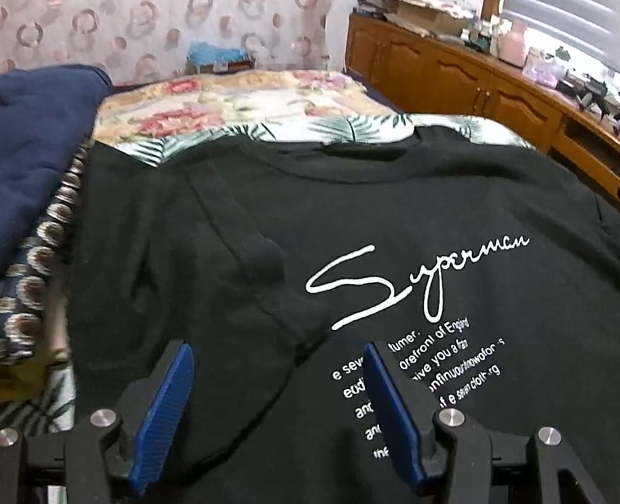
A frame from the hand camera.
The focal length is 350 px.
Relative to the camera, is the surface at x=430, y=441 nearer than the T-shirt at pixel x=399, y=232? True or false?
true
Looking from the camera, how much further away is the surface at x=99, y=31 than the surface at x=537, y=73? Roughly is fine.
around 20 centimeters
What's nearer the camera in this picture, the surface at x=498, y=53 or the surface at x=205, y=170?
the surface at x=205, y=170
Estimate how far from the lens the surface at x=447, y=437 is. Roughly is fine.
around 7 centimeters
the depth at the surface at x=404, y=11? Roughly is fine.
around 153 centimeters
Let me check the distance from the T-shirt at pixel x=399, y=232 to the surface at x=447, y=437. Roughly is fine.
around 18 centimeters
Calculate the distance from the surface at x=99, y=31 to the surface at x=205, y=170. Roughly is fine.
around 183 centimeters
